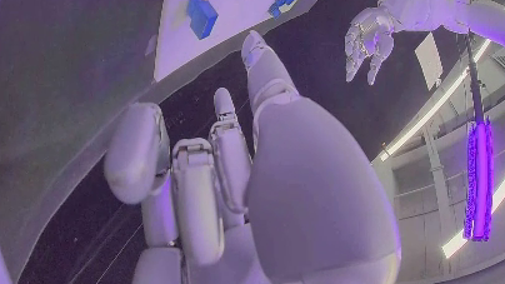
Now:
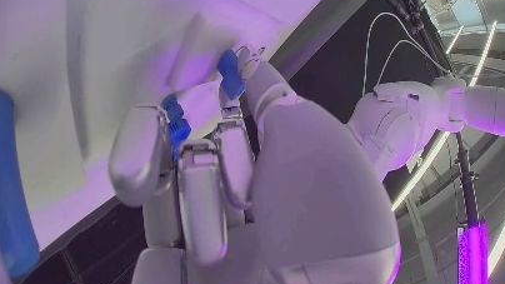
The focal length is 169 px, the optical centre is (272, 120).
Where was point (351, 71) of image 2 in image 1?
out of view
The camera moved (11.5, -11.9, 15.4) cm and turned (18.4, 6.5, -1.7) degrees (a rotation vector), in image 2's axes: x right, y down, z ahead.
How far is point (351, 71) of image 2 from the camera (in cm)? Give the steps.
Match in image 1: out of view, so can't triangulate
Depth ≈ 70.3 cm
